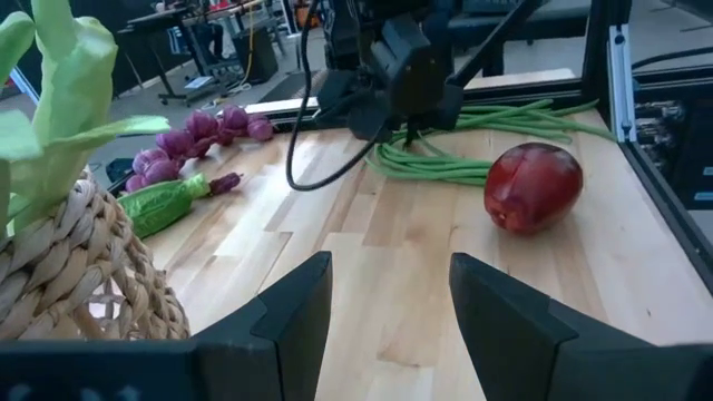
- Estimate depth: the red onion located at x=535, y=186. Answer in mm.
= 304
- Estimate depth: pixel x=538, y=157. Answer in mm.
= 314
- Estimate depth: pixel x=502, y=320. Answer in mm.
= 75
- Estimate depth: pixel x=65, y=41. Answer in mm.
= 104
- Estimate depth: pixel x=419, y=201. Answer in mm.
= 418
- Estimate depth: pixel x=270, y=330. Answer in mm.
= 61
